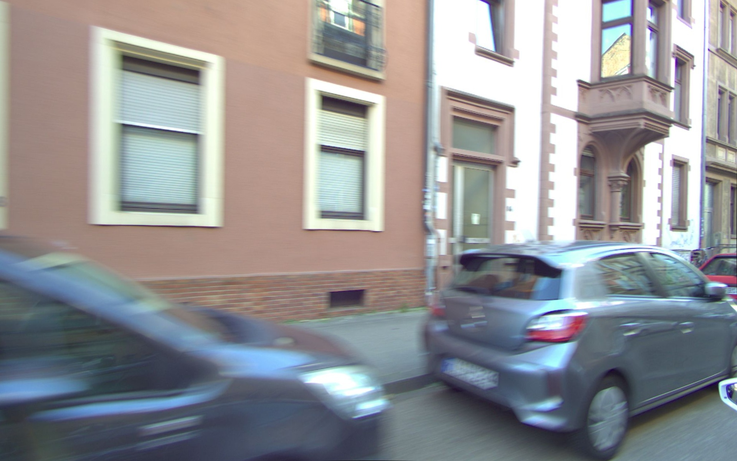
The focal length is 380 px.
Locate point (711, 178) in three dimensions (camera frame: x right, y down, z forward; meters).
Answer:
(12.92, -2.02, 14.36)

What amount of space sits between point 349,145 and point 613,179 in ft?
25.0

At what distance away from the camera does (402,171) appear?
22.5 feet

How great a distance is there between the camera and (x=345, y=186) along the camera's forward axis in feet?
21.8

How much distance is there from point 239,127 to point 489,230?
18.2 feet

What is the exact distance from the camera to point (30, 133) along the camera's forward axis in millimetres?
4204

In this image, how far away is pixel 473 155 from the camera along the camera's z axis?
780 centimetres

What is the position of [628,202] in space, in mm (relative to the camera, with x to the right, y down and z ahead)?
(7582, -877, 11131)

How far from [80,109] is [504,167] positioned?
7.41m

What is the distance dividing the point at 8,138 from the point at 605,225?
39.1ft

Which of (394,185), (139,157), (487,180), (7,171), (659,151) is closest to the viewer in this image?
(7,171)

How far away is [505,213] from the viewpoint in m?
8.35

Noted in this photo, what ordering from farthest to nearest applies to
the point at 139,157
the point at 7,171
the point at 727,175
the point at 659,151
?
1. the point at 727,175
2. the point at 659,151
3. the point at 139,157
4. the point at 7,171

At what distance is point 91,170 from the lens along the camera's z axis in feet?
14.6

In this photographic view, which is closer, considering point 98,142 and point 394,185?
point 98,142

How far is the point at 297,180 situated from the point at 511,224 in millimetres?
5024

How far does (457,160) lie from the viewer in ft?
25.7

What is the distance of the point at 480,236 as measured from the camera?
8.19 m

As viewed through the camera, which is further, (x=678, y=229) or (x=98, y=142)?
(x=678, y=229)

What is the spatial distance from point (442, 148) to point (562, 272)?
4.97 meters

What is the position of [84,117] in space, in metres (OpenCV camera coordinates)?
(-3.35, -1.30, 4.42)

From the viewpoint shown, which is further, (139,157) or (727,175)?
(727,175)

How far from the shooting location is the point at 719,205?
575 inches
